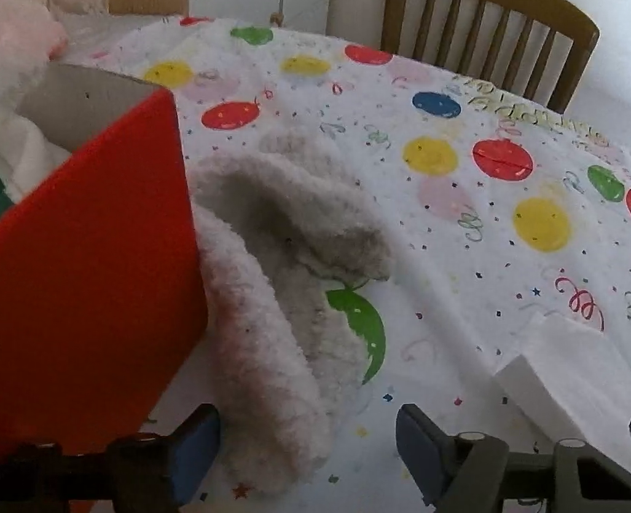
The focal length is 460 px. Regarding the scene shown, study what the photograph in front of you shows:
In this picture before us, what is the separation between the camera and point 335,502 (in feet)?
0.466

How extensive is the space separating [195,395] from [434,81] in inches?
12.53

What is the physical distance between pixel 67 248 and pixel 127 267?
24 mm

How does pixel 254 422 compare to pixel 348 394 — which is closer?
pixel 254 422

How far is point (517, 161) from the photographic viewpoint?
29.2 centimetres

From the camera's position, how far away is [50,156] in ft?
0.356

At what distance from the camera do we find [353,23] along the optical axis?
0.966m

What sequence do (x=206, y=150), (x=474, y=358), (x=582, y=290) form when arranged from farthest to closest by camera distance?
(x=206, y=150), (x=582, y=290), (x=474, y=358)

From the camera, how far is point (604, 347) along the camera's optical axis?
19.2cm

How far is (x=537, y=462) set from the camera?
8.1cm

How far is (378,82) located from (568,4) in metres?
0.656

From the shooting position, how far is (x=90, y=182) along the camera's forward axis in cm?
9.0

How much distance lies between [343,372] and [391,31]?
3.063 feet

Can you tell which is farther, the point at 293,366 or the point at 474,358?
the point at 474,358

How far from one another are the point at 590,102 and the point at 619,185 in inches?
30.58

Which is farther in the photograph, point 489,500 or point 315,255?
point 315,255

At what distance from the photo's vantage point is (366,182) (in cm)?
25.7

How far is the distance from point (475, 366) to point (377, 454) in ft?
0.194

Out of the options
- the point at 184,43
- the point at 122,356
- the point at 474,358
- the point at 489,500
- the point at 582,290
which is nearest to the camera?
the point at 489,500

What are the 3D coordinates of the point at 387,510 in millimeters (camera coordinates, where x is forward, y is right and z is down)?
(141, 25, 87)

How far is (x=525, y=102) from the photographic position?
0.363 metres

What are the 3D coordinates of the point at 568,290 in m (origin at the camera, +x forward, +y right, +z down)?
(0.219, 0.134, 0.015)

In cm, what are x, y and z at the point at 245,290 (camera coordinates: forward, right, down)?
(14.2, -2.2, 1.0)
